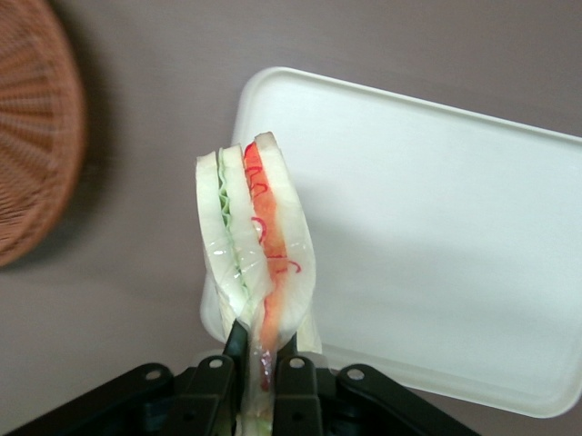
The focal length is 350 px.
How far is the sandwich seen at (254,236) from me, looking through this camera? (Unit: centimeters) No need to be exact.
about 14 centimeters
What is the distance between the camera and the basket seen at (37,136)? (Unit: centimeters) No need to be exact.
about 32 centimeters
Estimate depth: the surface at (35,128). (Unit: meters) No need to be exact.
about 0.32 meters
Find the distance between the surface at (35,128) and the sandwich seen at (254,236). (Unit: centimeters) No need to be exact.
about 29 centimeters
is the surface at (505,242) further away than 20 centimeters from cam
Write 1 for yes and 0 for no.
1
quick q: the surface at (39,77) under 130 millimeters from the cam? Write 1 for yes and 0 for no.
0
